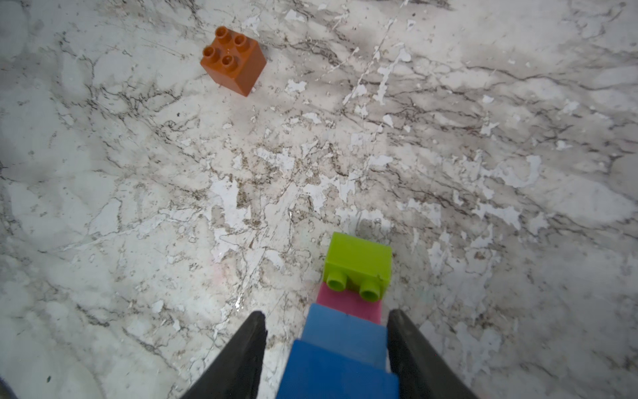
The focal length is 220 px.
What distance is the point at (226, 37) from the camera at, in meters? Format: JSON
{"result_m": 0.156}

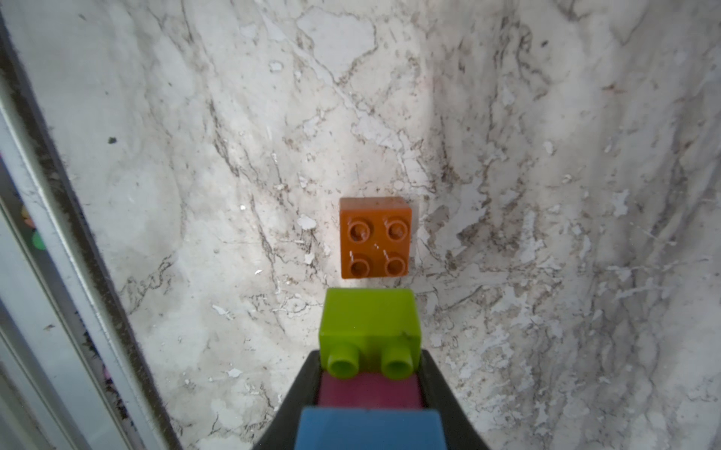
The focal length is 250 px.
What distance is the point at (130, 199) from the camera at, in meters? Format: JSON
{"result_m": 0.115}

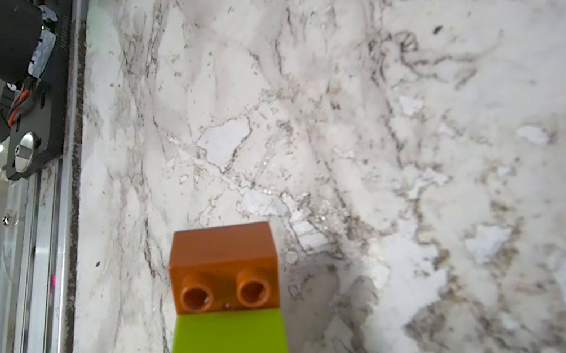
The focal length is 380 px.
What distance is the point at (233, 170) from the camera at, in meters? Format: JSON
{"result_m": 0.166}

